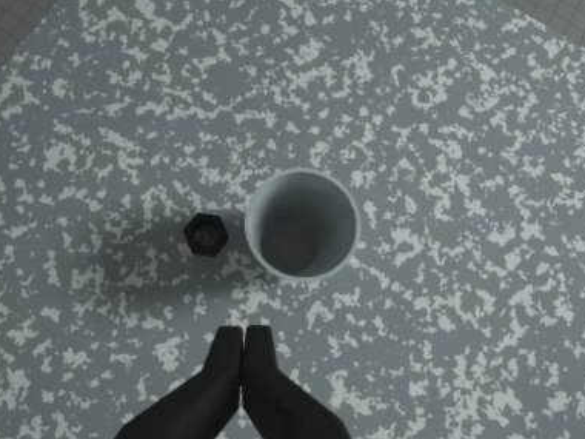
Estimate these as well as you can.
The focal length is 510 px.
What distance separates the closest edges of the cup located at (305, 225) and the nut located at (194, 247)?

21mm

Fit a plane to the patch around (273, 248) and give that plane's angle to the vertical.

90 deg

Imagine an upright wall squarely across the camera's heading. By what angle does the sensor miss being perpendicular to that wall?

14 deg

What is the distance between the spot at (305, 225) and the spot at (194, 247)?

94mm

